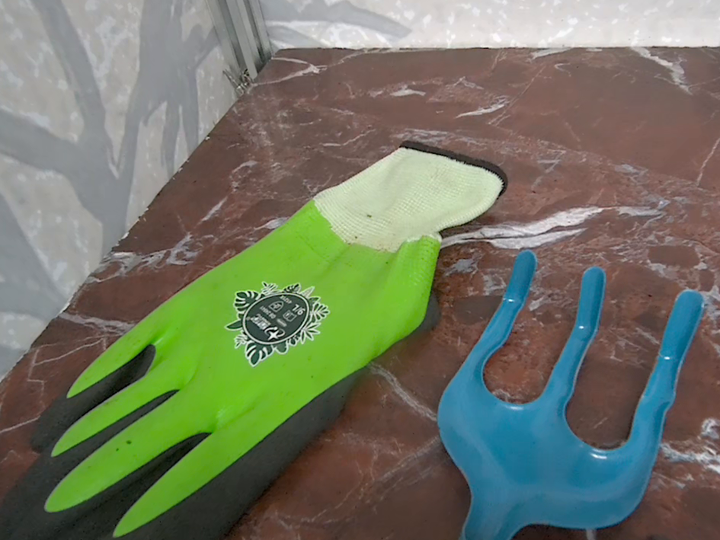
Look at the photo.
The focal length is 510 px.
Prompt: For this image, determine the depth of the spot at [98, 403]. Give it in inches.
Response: 8.0 in

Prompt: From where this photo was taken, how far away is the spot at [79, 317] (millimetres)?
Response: 267 mm

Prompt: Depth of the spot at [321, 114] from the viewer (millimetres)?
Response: 359 mm

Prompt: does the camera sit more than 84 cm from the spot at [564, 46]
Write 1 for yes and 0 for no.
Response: 0

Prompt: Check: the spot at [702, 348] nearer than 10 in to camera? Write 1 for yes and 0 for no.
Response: 1

